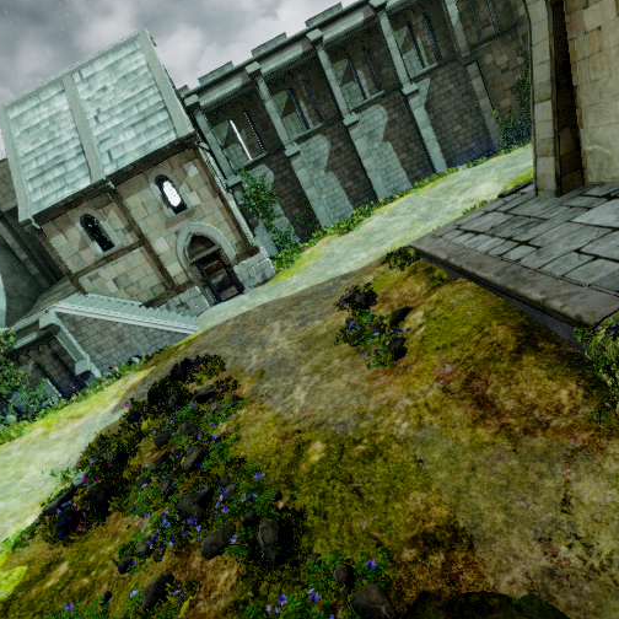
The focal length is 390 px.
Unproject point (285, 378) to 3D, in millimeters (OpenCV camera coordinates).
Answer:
(-575, 1697, 9675)

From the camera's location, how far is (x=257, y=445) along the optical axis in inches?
305

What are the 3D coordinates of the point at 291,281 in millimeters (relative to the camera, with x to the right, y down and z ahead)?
(-787, -1268, 17860)

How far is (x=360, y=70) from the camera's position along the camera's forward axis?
21.8 m

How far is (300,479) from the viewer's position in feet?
20.8

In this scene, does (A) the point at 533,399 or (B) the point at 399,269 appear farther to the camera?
(B) the point at 399,269

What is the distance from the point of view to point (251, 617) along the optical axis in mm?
4557

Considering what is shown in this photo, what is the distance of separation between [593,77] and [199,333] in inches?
603

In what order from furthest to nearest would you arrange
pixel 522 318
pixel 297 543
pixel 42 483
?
pixel 42 483
pixel 522 318
pixel 297 543

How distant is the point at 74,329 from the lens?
17.2m

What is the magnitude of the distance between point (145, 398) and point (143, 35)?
59.3 ft

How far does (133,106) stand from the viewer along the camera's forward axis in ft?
61.0

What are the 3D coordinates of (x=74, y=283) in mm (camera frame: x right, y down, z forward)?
(-11345, -1290, 19146)

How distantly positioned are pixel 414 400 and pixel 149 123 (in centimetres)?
1789

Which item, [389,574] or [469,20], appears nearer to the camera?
[389,574]

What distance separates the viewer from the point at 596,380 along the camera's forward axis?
4.91 meters

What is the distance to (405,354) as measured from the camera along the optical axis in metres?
7.76

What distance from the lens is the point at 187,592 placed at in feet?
17.8

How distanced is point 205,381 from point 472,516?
9033 millimetres

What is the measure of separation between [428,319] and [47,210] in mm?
17894

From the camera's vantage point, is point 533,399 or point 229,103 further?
point 229,103

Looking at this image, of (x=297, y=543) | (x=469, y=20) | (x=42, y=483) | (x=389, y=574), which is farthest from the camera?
(x=469, y=20)

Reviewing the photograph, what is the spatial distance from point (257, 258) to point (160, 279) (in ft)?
16.2
